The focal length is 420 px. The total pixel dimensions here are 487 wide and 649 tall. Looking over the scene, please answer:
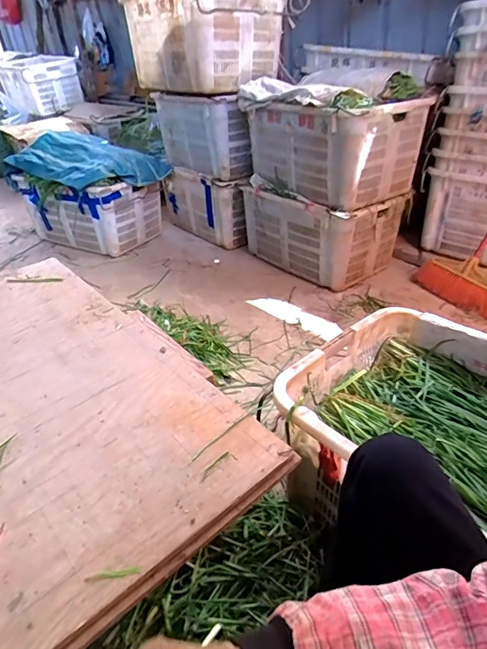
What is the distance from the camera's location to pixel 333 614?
0.997 ft

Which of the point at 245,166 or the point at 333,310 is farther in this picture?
the point at 245,166

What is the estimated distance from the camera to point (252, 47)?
160.4 centimetres

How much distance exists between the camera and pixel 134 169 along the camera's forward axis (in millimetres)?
1927

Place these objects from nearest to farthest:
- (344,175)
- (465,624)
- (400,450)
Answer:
1. (465,624)
2. (400,450)
3. (344,175)

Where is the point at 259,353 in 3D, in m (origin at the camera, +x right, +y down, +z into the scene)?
(0.054, 0.097, 1.428)

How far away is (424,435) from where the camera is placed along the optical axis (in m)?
0.778

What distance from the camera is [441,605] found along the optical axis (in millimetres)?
308

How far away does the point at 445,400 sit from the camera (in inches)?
34.19

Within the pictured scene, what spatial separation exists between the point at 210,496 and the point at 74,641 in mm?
206

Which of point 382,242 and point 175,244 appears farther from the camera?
point 175,244

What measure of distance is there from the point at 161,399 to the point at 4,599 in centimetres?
32.9

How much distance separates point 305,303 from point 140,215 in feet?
3.138

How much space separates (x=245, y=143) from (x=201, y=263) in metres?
0.536

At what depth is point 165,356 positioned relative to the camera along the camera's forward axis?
2.649ft

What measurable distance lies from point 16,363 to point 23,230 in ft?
5.882

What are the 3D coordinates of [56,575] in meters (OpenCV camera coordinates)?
(-0.214, 0.287, 0.487)

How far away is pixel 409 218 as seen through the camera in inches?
69.60

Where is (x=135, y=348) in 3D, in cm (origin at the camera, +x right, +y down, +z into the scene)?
(-21.2, 4.7, 83.6)

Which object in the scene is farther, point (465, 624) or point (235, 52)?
point (235, 52)

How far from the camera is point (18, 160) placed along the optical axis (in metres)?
1.966

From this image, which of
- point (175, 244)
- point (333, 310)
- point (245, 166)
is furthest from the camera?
point (175, 244)

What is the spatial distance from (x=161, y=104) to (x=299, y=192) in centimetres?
86.0
